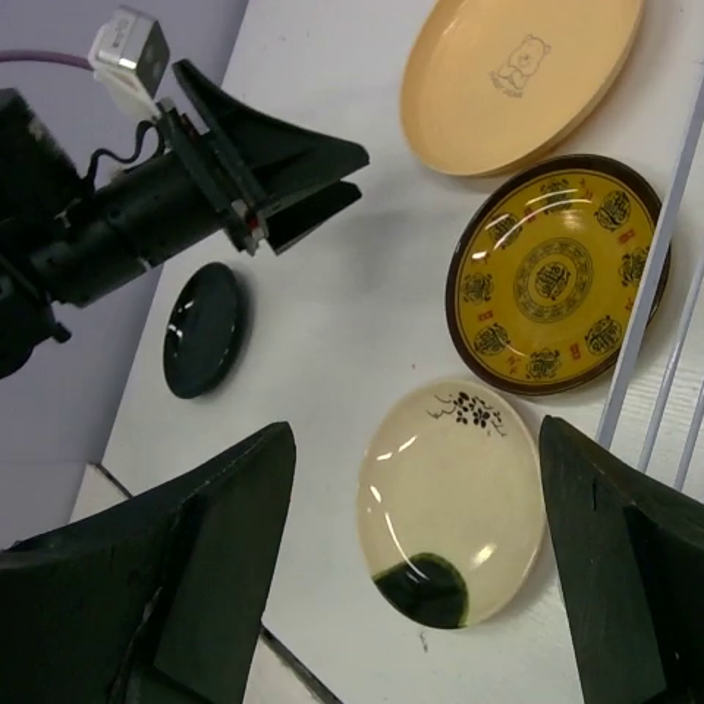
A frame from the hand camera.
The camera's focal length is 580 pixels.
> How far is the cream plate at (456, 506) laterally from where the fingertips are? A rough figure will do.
2 cm right
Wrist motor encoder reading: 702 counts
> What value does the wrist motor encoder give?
The wrist motor encoder reads 702 counts.
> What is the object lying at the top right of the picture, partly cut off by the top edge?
A tan plate with a bear drawing
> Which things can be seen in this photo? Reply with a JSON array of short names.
["tan plate with bear drawing", "yellow patterned plate with dark rim", "cream plate with dark green patch", "small dark plate", "black robot arm with gripper", "white metal bars", "white table"]
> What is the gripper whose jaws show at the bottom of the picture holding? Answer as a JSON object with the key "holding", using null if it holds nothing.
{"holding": null}
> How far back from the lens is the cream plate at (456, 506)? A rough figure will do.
37 cm
